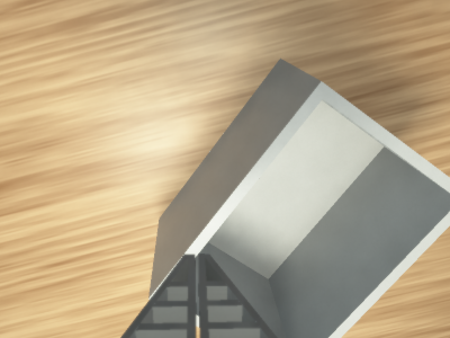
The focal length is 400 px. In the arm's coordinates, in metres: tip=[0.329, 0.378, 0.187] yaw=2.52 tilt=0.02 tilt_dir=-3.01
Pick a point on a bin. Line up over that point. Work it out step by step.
Bin: at (308, 211)
Where the gripper would land: (192, 149)
Offset right in the image ≈ 0.080 m
Offset up in the image ≈ -0.048 m
Image right, in the arm's axes = (cos(yaw), sin(yaw)) = (cos(2.52), sin(2.52)) = (-0.813, 0.582)
Image up, in the arm's axes = (-sin(yaw), cos(yaw)) = (-0.582, -0.813)
Move = offset right · image right + offset up · image up = 0.080 · (-0.813, 0.582) + (-0.048) · (-0.582, -0.813) = (-0.037, 0.086) m
Target = tip + move = (0.329, 0.378) + (-0.037, 0.086) = (0.292, 0.464) m
Length of the move = √((-0.037)² + 0.086²) = 0.094 m
Lined up before the move (within 0.02 m)? 0.094 ≥ 0.02, so no
